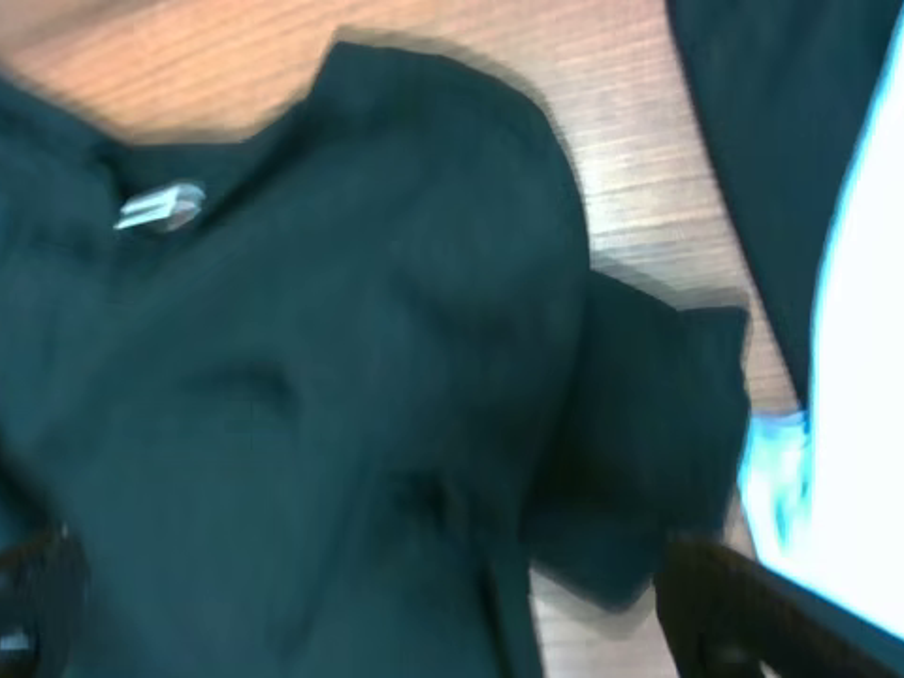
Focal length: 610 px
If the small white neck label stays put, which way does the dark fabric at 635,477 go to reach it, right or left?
left
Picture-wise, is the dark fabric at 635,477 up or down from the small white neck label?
down
